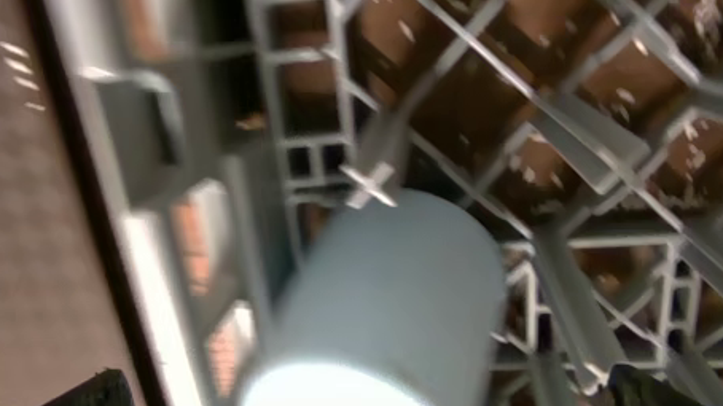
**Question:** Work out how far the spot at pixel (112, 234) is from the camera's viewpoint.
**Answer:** Estimated at 23.4 cm.

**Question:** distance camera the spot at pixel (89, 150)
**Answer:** 22.1 cm.

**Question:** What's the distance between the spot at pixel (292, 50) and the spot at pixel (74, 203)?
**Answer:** Roughly 12.6 cm in a straight line.

